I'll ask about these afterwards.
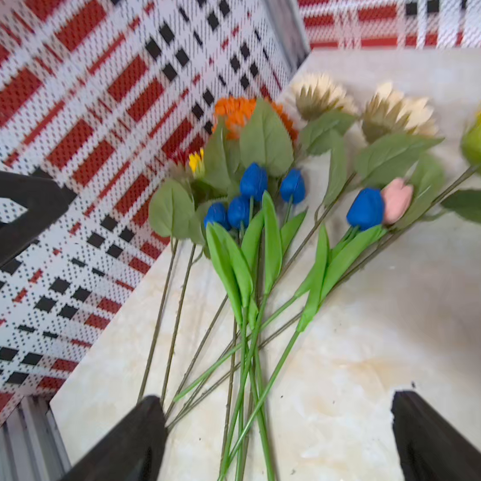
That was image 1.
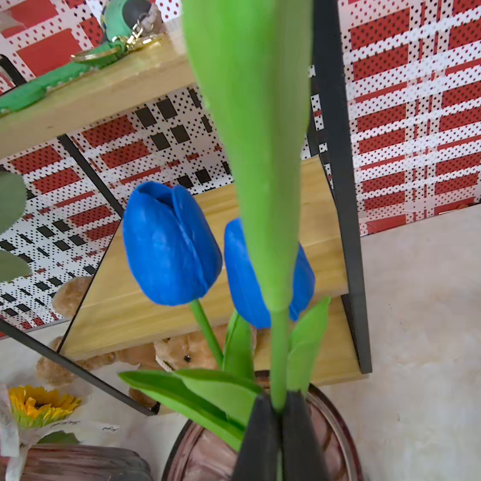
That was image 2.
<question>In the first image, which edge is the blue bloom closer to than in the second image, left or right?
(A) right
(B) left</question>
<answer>A</answer>
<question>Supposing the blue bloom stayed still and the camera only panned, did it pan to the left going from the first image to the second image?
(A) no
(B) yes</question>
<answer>A</answer>
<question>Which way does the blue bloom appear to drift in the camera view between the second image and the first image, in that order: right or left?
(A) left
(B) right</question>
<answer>B</answer>
